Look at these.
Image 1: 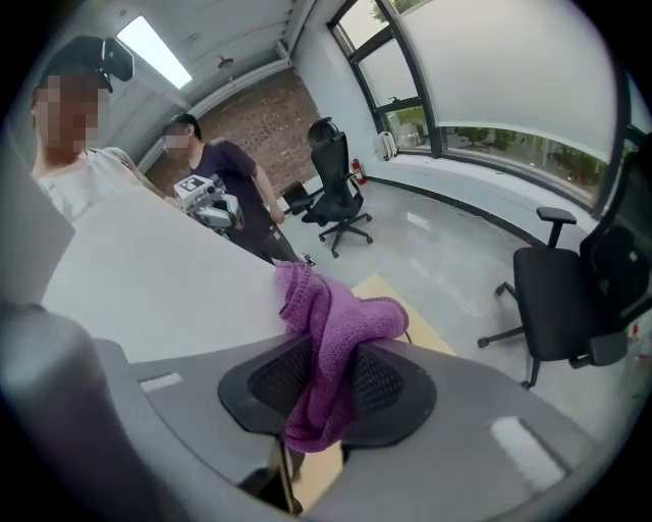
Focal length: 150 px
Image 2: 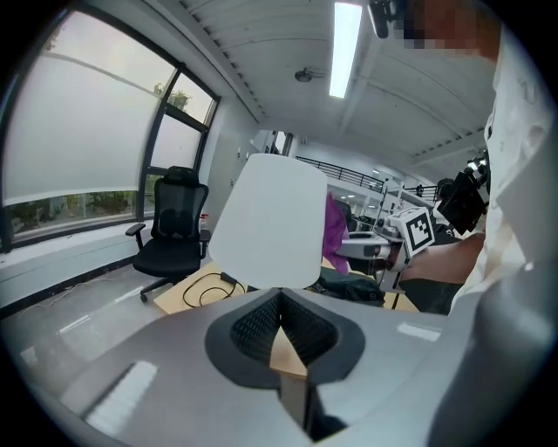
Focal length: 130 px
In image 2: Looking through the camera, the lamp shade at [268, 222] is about 0.17 meters away.
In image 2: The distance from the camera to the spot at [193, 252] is 1.01 meters.
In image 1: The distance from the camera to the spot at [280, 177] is 2.74 meters.
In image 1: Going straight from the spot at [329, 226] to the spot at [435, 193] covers 1.37 meters.
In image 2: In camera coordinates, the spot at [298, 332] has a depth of 0.08 meters.
